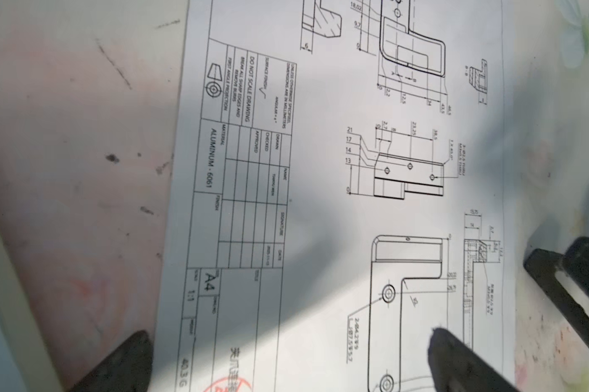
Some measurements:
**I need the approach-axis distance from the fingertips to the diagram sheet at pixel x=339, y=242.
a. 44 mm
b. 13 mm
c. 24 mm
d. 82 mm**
a.

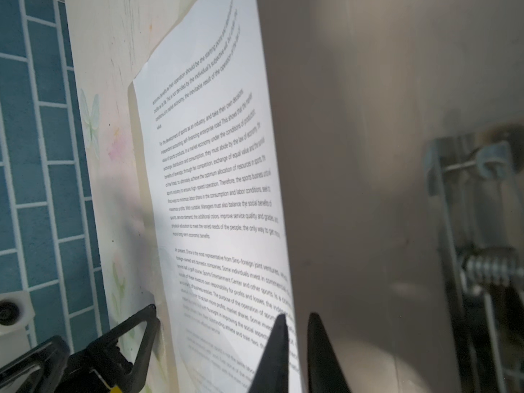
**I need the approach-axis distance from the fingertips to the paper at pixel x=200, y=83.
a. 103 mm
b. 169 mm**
a.

